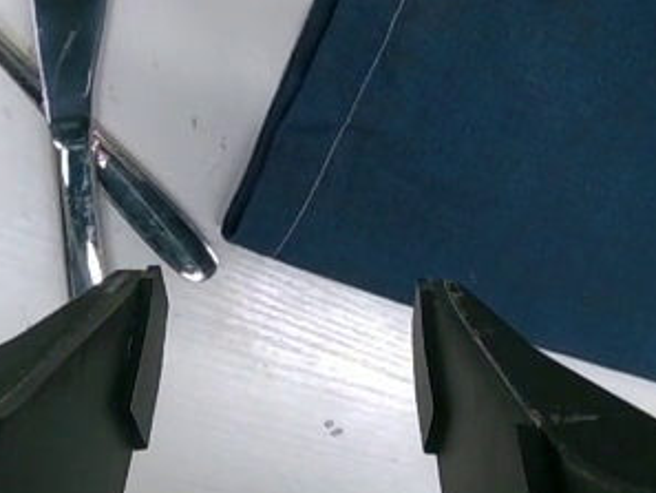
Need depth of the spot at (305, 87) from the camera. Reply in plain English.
From where the picture was taken, the spot at (305, 87) is about 263 millimetres away.

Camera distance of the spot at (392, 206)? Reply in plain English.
The distance from the camera to the spot at (392, 206) comes out to 290 millimetres.

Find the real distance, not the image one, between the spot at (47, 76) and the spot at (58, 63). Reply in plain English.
The vector from the spot at (47, 76) to the spot at (58, 63) has a length of 5 millimetres.

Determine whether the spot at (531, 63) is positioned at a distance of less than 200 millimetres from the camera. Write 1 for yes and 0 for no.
0

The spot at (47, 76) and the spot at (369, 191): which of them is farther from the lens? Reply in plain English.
Of the spot at (47, 76) and the spot at (369, 191), the one with the larger depth is the spot at (369, 191).

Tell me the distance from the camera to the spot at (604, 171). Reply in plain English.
In this image, the depth of the spot at (604, 171) is roughly 309 millimetres.

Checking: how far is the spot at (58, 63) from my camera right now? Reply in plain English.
The camera depth at the spot at (58, 63) is 240 millimetres.

